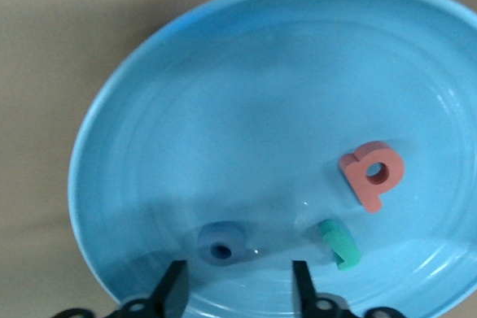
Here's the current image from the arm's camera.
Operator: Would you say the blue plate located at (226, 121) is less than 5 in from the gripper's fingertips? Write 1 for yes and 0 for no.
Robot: 1
